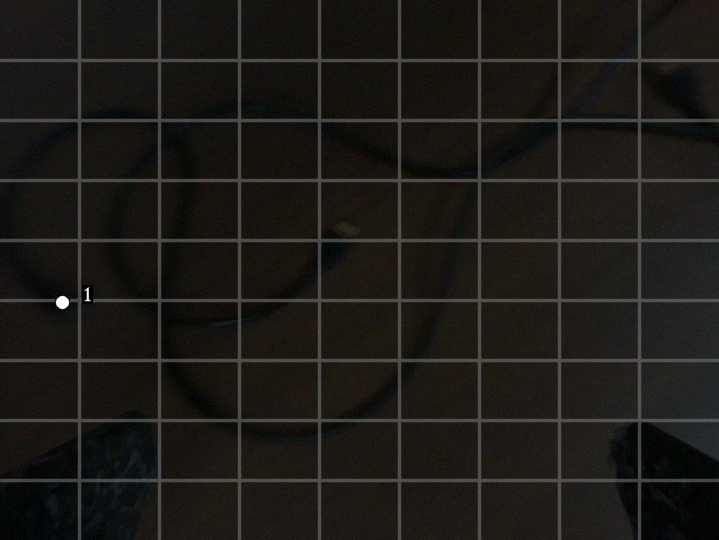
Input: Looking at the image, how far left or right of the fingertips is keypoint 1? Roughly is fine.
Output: left 19 cm
